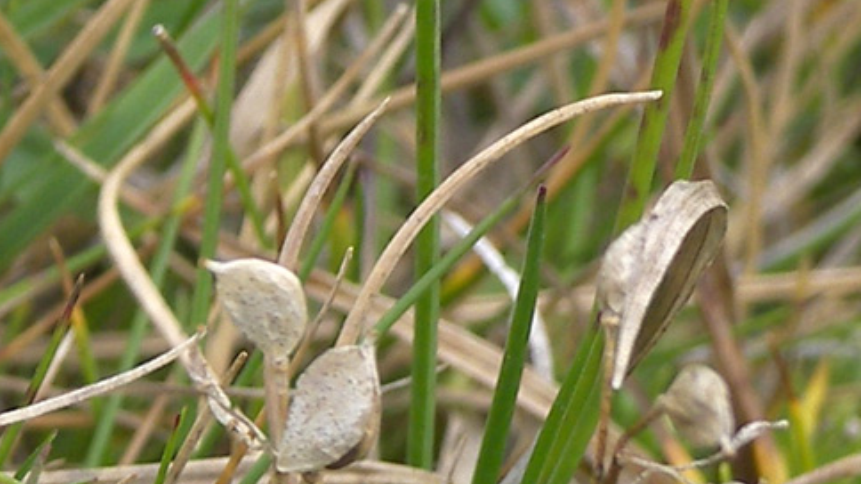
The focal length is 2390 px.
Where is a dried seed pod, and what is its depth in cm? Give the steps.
Pixel: (657, 269)
Edge pixels: (611, 385), (705, 182)
Apparent span = sqrt((705 - 611)^2 + (385 - 182)^2) = 224 px
Actual span ≈ 1.3 cm
Depth = focal length * actual span / apparent span = 2390 * 1.3 / 224 = 13.9 cm
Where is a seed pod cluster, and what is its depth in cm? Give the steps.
Pixel: (326, 379)
Edge pixels: (242, 258), (354, 459)
Apparent span = sqrt((354 - 242)^2 + (459 - 258)^2) = 230 px
Actual span ≈ 1.3 cm
Depth = focal length * actual span / apparent span = 2390 * 1.3 / 230 = 13.5 cm
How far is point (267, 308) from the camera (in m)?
0.14
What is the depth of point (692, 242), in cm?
14.0
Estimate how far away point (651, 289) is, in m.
0.14
